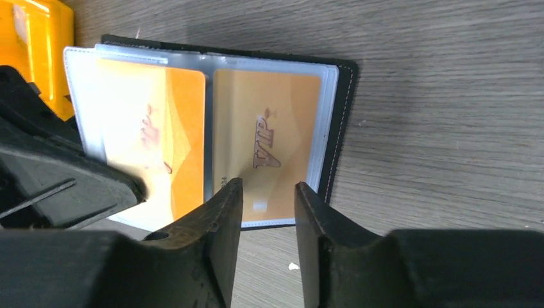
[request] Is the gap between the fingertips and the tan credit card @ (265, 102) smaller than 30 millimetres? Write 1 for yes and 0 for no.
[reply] 0
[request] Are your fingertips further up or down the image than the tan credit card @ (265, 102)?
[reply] down
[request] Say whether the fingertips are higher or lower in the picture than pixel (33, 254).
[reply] higher
